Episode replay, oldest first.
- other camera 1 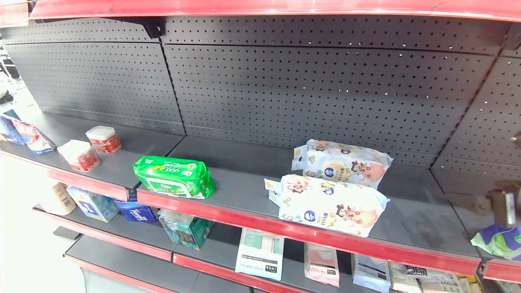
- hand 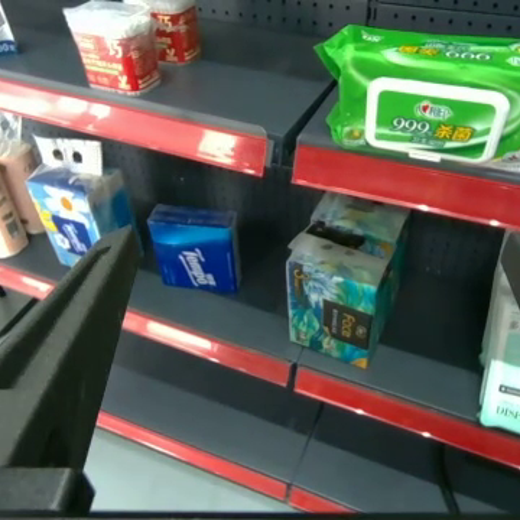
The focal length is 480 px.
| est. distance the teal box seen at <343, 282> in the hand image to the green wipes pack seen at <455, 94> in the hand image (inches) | 12.0 |
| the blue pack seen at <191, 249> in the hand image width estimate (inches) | 5.9 |
